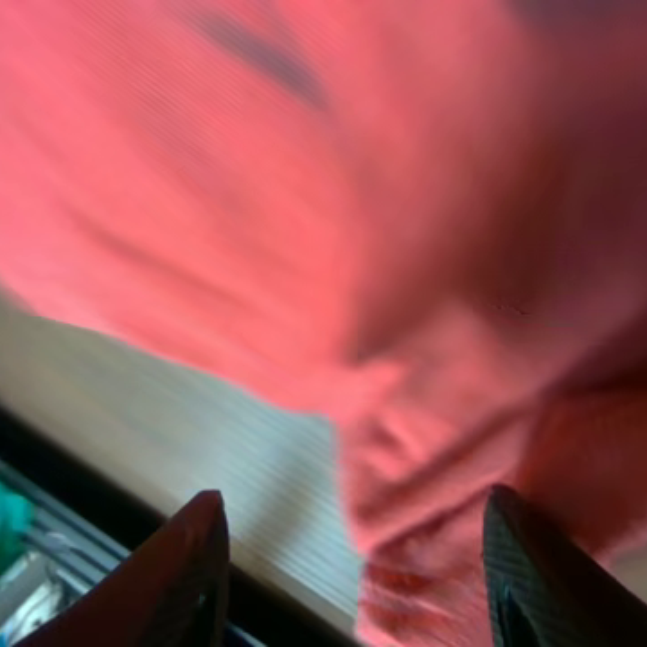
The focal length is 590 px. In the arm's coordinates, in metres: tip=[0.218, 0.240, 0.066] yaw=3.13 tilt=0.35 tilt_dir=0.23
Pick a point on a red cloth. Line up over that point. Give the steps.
Red cloth: at (527, 227)
Where the gripper would land: (451, 313)
Gap right in the picture: about 0.017 m
Gap up in the picture: about 0.027 m
Picture right, in the arm's axes = (cos(yaw), sin(yaw)) = (cos(3.13), sin(3.13)) = (-1.000, 0.012)
Picture up, in the arm's axes = (-sin(yaw), cos(yaw)) = (-0.012, -1.000)
Move = gap right * picture right + gap up * picture up = 0.017 * (-1.000, 0.012) + 0.027 * (-0.012, -1.000) = (-0.017, -0.027) m
Goal = tip + move = (0.218, 0.240) + (-0.017, -0.027) = (0.201, 0.213) m
Length of the move = sqrt((-0.017)^2 + (-0.027)^2) = 0.032 m
Lined up before moving (within 0.02 m)? 0.032 >= 0.02, so no
